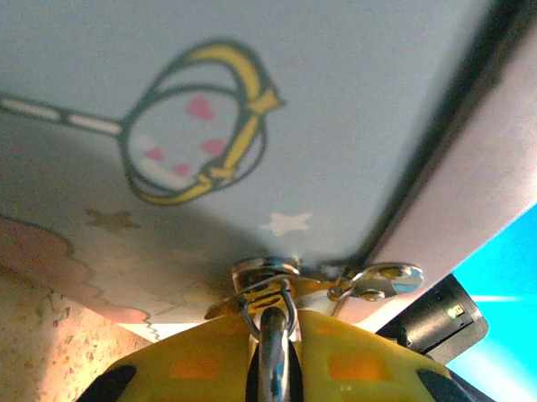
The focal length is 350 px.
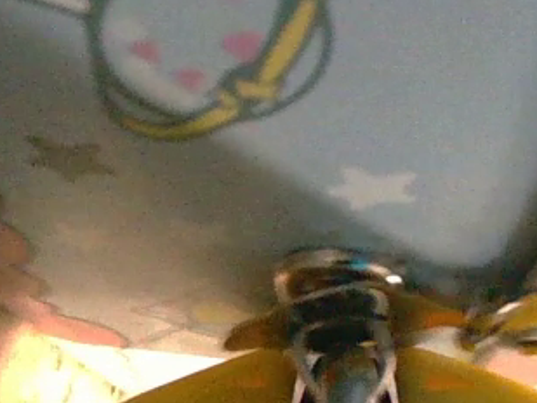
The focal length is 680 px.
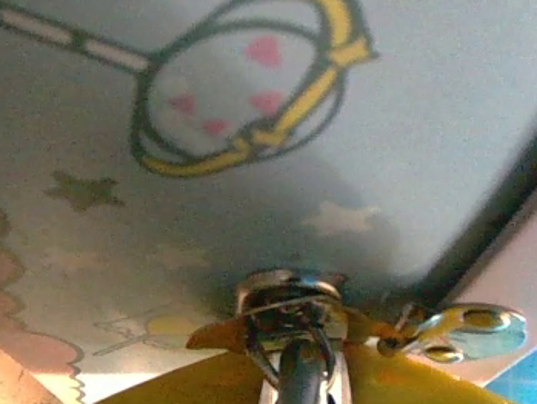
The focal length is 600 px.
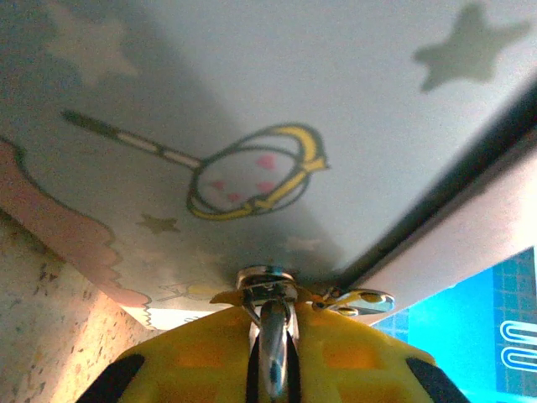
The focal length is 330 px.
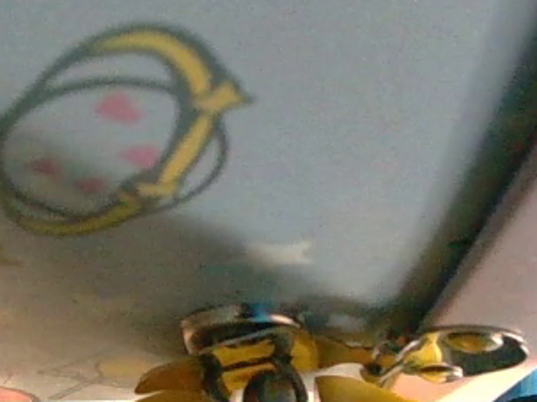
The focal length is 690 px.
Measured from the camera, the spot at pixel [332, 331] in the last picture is 8.0 cm away.
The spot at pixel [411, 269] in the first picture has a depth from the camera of 7.0 cm.
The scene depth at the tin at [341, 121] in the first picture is 3.9 cm.
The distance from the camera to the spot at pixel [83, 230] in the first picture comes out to 5.4 cm.
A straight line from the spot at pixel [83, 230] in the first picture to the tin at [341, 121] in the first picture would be 4.2 cm long.
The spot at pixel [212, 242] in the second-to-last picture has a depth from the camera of 6.1 cm.
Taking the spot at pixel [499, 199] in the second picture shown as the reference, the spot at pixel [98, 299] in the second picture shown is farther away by 2.5 cm.
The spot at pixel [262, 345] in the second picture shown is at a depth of 9.7 cm.
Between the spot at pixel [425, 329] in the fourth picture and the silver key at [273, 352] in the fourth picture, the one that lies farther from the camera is the spot at pixel [425, 329] in the fourth picture.
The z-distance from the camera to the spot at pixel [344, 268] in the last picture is 6.4 cm.
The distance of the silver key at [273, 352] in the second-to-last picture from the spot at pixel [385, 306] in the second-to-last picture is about 4.0 cm.
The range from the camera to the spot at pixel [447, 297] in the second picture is 7.9 cm.
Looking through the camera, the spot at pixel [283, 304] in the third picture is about 7.1 cm away.
